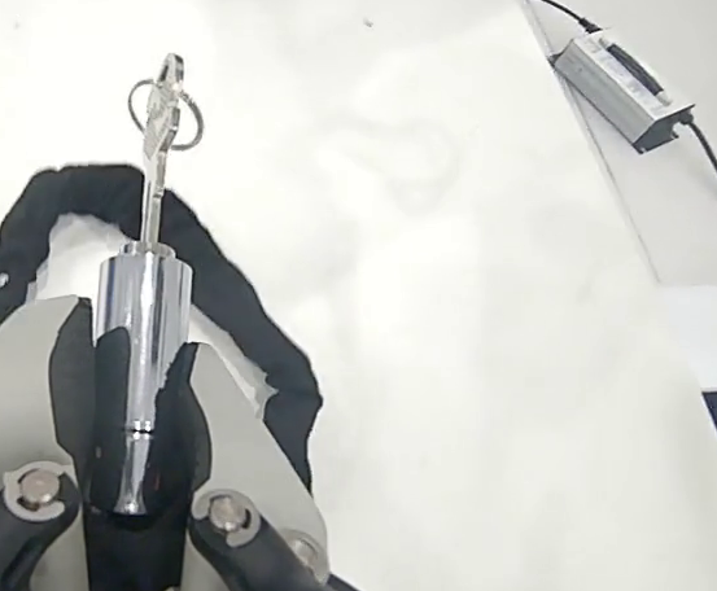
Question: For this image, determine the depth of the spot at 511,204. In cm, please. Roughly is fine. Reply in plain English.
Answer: Estimated at 39 centimetres.

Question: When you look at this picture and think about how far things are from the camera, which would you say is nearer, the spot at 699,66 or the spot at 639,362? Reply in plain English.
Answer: The nearer one is the spot at 639,362.

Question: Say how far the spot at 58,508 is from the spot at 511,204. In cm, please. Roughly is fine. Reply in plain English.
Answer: Around 34 centimetres.

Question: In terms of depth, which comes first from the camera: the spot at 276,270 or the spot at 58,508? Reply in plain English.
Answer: Going with the spot at 58,508.

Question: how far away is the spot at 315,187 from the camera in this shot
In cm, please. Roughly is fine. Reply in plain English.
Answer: It's roughly 35 centimetres from the lens.

